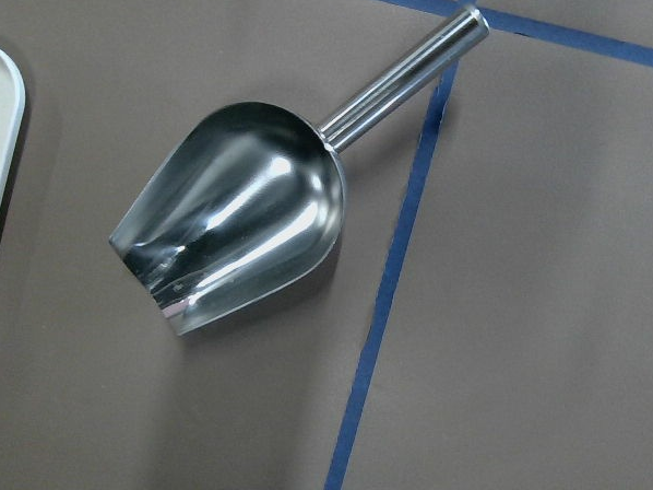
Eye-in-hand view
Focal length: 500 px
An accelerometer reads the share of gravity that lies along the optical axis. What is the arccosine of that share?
8 deg

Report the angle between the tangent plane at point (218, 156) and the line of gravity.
68 deg

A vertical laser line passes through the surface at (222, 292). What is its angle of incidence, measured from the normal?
17 deg

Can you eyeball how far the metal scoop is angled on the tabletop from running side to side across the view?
38 deg

